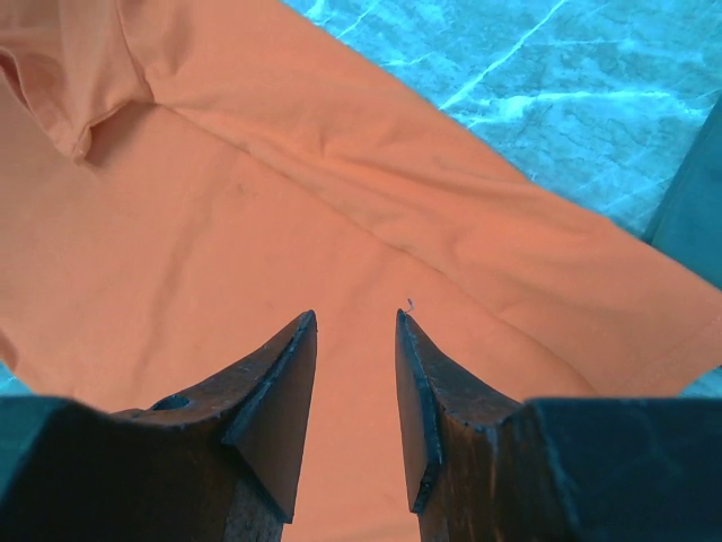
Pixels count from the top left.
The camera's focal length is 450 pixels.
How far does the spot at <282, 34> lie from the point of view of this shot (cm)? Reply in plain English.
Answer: Roughly 27.6 centimetres from the viewpoint.
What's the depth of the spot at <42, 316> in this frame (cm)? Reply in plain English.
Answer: It's roughly 34.5 centimetres from the lens.
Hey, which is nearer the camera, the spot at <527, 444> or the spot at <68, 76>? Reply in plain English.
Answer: The spot at <527, 444>, by the look of it.
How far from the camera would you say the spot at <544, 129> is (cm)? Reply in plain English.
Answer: About 25.5 centimetres from the camera.
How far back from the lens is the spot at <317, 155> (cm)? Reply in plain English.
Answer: Roughly 28.0 centimetres from the viewpoint.
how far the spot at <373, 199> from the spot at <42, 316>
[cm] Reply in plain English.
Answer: Roughly 28.1 centimetres.
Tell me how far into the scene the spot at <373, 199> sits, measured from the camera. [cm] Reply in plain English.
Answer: 27.7 centimetres.
